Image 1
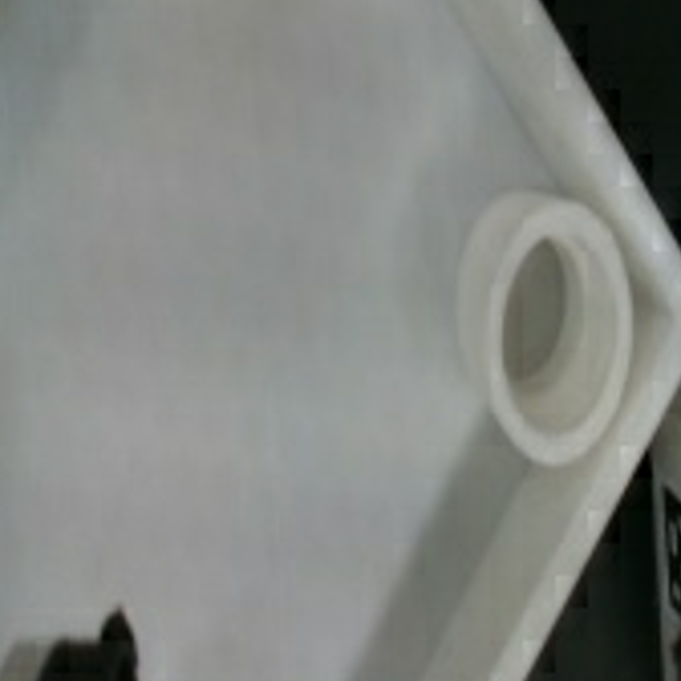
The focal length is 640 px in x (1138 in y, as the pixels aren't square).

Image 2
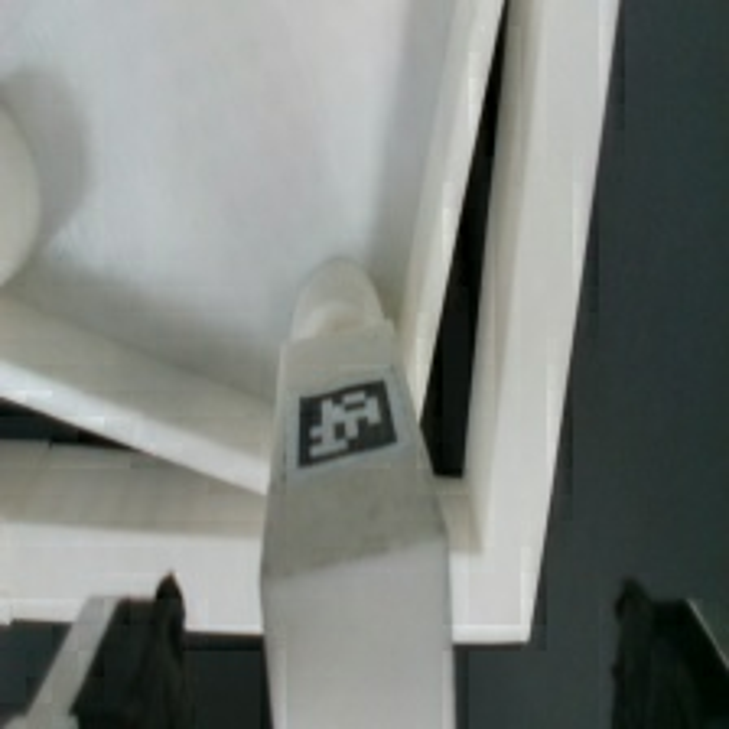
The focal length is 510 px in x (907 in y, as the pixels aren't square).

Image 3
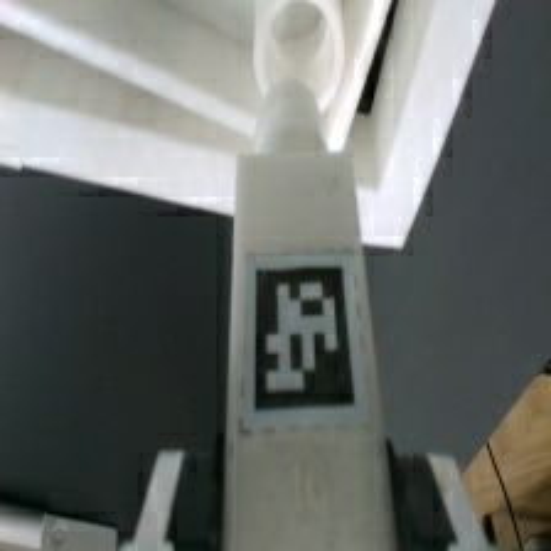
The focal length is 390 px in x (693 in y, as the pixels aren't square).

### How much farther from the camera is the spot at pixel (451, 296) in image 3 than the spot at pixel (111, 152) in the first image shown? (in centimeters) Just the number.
10.0

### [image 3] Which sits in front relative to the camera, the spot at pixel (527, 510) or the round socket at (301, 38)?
round socket at (301, 38)

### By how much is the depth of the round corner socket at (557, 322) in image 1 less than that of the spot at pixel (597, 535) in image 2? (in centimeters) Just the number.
4.4

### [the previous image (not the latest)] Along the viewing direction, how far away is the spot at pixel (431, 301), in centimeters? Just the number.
14.6

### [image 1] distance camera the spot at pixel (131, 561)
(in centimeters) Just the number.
16.3

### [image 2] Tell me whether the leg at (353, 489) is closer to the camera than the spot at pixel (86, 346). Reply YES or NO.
YES

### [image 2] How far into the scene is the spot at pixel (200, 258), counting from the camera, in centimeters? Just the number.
16.8

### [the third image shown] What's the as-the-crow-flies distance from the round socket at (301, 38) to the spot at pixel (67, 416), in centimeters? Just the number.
26.9

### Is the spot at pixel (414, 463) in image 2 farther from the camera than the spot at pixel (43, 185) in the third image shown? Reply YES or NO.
NO

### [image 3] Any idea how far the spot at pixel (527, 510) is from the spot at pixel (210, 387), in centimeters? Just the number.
262.8

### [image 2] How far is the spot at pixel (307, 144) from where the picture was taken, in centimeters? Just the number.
16.3

